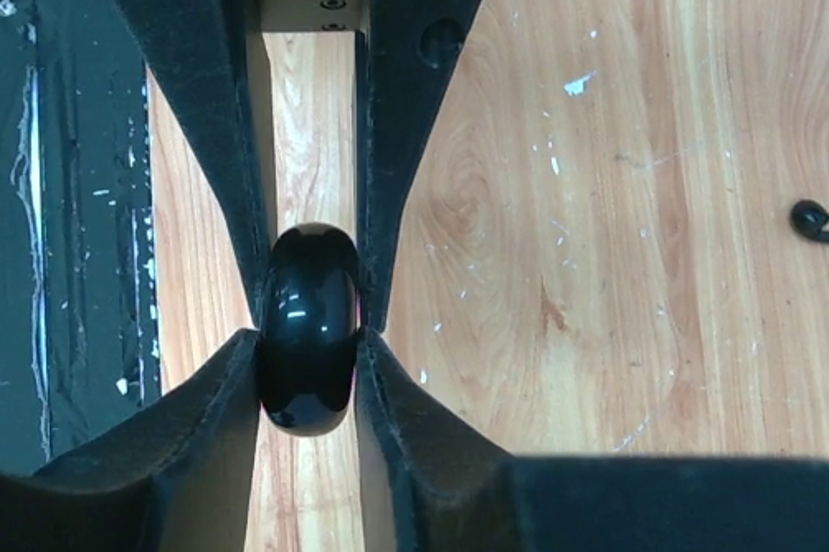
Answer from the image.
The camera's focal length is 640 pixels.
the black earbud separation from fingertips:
27.7 cm.
